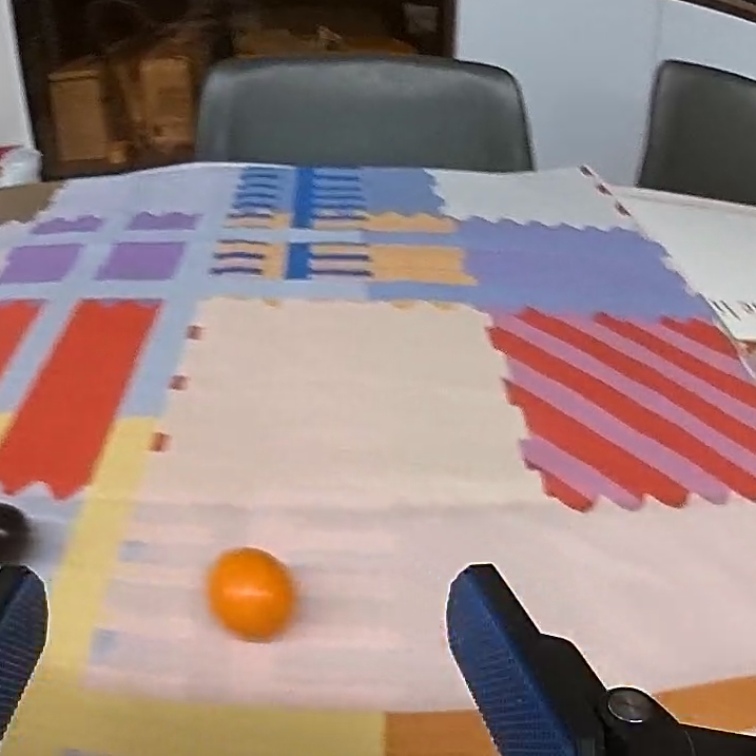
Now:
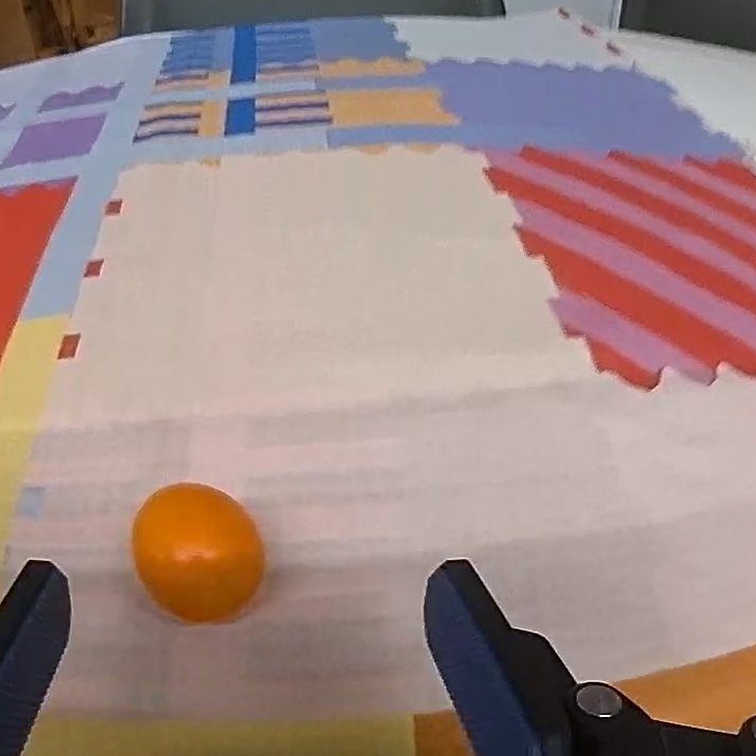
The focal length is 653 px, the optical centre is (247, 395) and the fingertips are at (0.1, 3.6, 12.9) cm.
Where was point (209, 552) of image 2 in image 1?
[259, 595]
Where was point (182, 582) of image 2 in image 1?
[238, 613]
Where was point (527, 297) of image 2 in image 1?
[503, 437]
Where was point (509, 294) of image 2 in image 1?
[490, 433]
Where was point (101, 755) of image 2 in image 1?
[172, 724]
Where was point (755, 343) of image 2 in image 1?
[682, 479]
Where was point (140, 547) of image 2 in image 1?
[211, 588]
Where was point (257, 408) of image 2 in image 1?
[299, 502]
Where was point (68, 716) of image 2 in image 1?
[150, 697]
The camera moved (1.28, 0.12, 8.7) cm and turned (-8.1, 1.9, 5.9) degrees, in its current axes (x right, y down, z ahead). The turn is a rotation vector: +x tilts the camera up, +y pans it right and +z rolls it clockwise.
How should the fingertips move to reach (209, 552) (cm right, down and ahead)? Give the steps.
Match in image 1: (259, 595)
Lens distortion: too large to triangulate
Depth ≈ 14.9 cm
Right of the camera = (x − centre x) × depth ÷ focal length = (209 − 247) × 14.9 ÷ 653 = -0.9 cm
Down from the camera = (y − centre y) × depth ÷ focal length = (552 − 395) × 14.9 ÷ 653 = 3.6 cm
From the fingertips = (right, down, depth) − fingertips = (-0.9, 3.6, 14.9) − (0.1, 3.6, 12.9) = (-1.0, 0.0, 2.0) cm
Is that point where the fingertips would close? no
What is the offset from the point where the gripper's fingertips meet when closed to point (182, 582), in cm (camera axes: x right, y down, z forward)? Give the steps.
Match in image 1: (238, 613)
Lens distortion: too large to triangulate
Depth ≈ 14.9 cm
Right of the camera = (x − centre x) × depth ÷ focal length = (182 − 247) × 14.9 ÷ 653 = -1.5 cm
Down from the camera = (y − centre y) × depth ÷ focal length = (582 − 395) × 14.9 ÷ 653 = 4.3 cm
From the fingertips = (right, down, depth) − fingertips = (-1.5, 4.3, 14.9) − (0.1, 3.6, 12.9) = (-1.6, 0.7, 2.0) cm
Is that point where the fingertips would close? no
